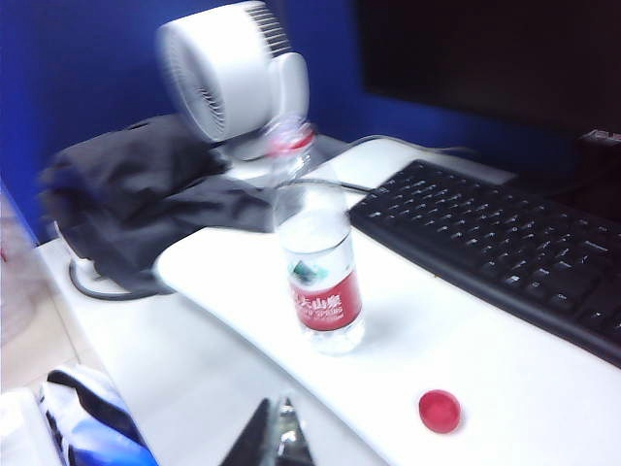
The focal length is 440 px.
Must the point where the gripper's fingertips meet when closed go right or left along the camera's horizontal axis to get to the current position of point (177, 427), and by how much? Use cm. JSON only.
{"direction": "left", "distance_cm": 12.3}

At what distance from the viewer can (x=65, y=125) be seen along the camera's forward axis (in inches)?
28.11

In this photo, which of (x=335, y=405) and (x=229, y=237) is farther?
(x=229, y=237)

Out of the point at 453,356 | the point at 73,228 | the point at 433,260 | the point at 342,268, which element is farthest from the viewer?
the point at 73,228

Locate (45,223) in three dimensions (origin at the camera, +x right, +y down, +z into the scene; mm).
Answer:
(-455, -13, 744)

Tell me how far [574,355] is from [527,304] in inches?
2.26

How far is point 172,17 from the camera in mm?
768

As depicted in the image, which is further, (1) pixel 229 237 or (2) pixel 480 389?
(1) pixel 229 237

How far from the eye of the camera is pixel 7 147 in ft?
2.195

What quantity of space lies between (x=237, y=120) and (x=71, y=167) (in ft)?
0.819

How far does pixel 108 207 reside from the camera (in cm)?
59.4

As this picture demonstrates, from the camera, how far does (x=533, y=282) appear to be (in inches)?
17.09

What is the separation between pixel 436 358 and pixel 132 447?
60.0 cm

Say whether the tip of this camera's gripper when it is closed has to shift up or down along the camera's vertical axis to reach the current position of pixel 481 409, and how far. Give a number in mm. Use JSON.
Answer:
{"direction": "down", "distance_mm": 108}

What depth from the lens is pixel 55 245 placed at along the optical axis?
0.719m

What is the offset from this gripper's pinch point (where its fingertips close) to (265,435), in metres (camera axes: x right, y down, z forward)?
(-0.002, 0.005, -0.004)

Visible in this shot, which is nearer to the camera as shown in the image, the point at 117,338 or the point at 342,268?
the point at 342,268

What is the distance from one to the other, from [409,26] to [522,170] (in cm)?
27.8

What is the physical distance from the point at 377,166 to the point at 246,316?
1.174 ft

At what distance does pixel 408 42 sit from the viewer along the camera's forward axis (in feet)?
1.711

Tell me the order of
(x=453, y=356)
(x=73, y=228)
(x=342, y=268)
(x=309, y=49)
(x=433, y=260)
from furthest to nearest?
(x=309, y=49) > (x=73, y=228) > (x=433, y=260) > (x=453, y=356) > (x=342, y=268)

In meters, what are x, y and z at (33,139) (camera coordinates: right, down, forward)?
(-0.440, -0.144, 0.690)

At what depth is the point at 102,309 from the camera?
576 millimetres

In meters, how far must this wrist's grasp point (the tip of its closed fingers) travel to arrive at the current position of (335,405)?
0.311

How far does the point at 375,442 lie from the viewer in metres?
0.353

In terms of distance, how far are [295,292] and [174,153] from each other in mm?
369

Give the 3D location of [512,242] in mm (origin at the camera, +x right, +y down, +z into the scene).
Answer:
(212, 12, 477)
